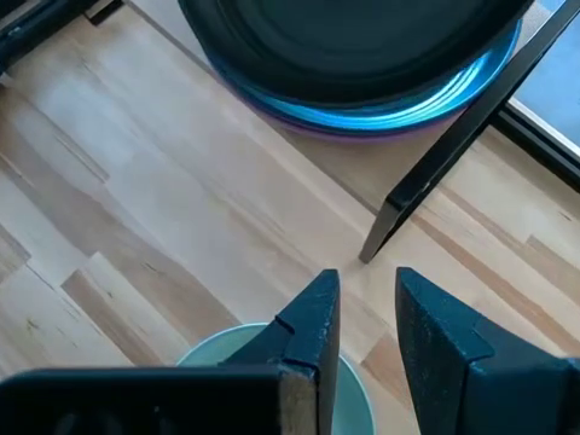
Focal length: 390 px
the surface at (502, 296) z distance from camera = 34.9 centimetres
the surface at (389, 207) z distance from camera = 20.0 centimetres
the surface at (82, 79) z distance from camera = 43.7 centimetres
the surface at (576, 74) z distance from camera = 131.5 centimetres
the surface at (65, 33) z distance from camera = 45.4 centimetres
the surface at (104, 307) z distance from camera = 37.1 centimetres
